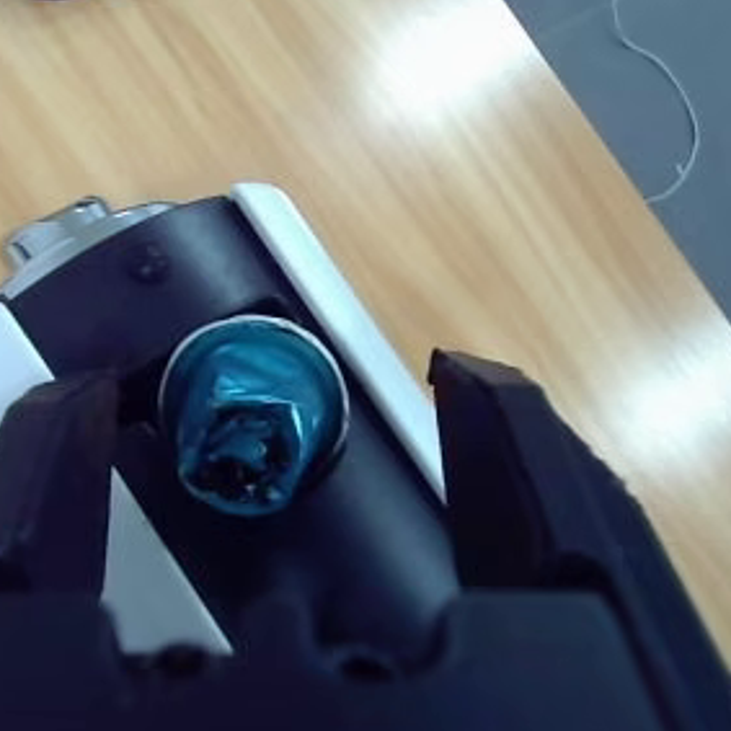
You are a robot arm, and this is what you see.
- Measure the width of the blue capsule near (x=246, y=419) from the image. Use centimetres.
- 3.3 centimetres
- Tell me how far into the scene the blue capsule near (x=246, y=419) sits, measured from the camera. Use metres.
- 0.128 metres
